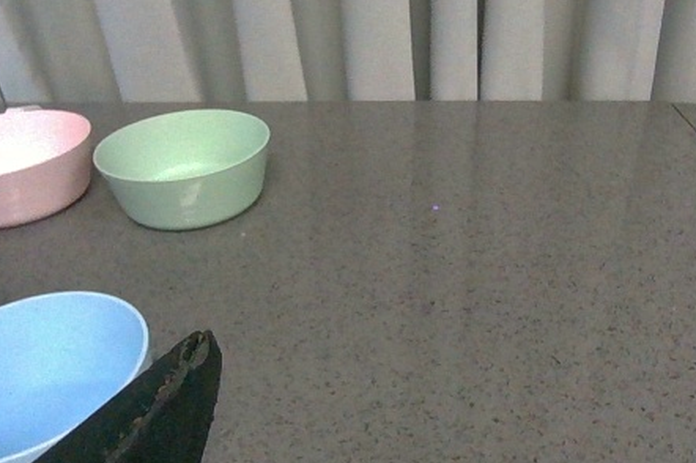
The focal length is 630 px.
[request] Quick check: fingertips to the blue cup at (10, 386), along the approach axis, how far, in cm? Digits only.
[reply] 9.1
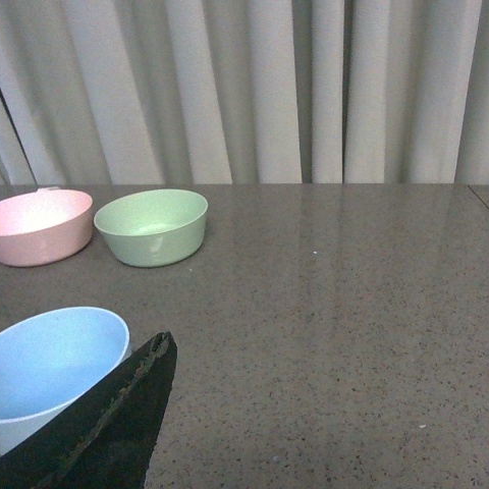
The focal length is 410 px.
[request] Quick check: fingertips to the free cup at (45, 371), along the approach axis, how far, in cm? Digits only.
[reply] 9.2
